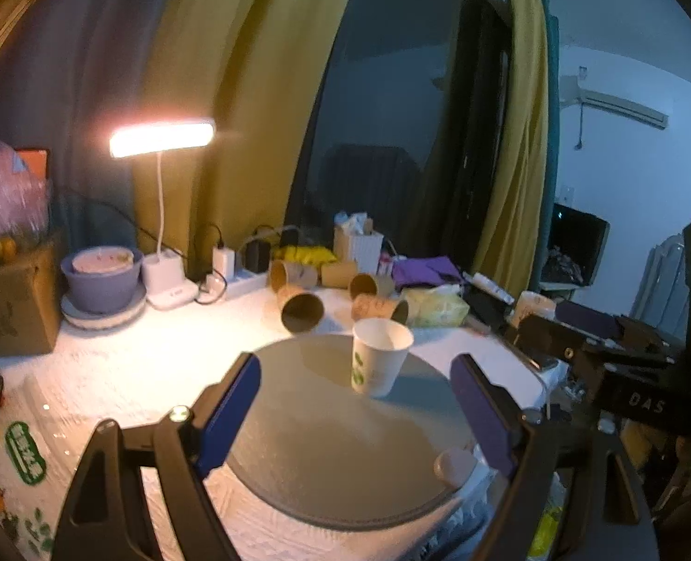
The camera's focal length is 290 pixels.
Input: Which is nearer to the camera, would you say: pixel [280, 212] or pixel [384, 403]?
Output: pixel [384, 403]
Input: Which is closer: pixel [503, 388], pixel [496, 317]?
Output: pixel [503, 388]
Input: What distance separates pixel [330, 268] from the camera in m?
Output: 0.64 meters
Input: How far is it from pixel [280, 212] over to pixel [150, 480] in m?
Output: 0.58 meters
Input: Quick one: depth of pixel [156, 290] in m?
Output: 0.45 meters
